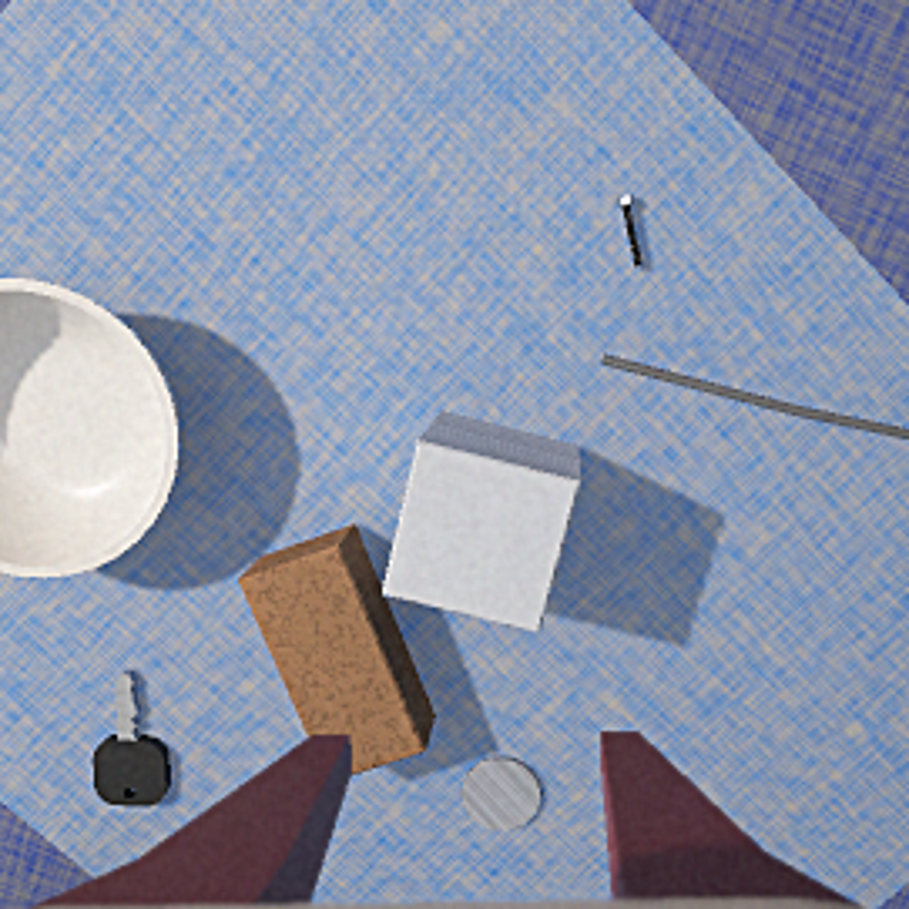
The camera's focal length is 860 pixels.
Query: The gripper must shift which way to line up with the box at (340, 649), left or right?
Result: left
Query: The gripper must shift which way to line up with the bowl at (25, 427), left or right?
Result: left
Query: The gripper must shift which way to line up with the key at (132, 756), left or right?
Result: left
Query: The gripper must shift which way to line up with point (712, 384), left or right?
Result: right
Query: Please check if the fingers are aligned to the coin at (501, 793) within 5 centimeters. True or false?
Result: False.
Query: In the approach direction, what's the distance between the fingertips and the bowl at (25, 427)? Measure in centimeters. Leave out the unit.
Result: 14.5
